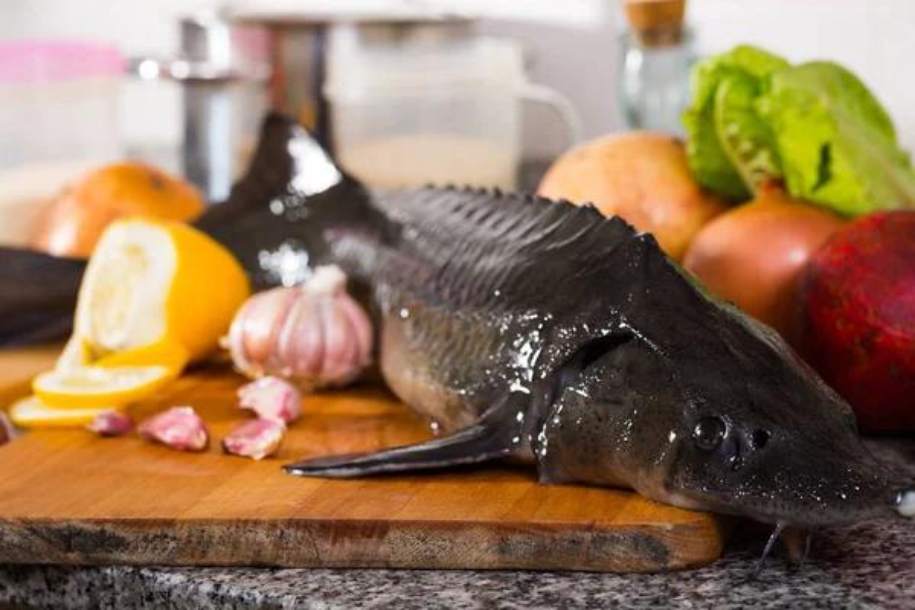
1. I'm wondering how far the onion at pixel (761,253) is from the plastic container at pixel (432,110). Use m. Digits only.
0.353
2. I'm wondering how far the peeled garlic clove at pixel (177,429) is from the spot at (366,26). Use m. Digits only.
0.433
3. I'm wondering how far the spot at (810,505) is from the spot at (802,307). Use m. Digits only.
0.177
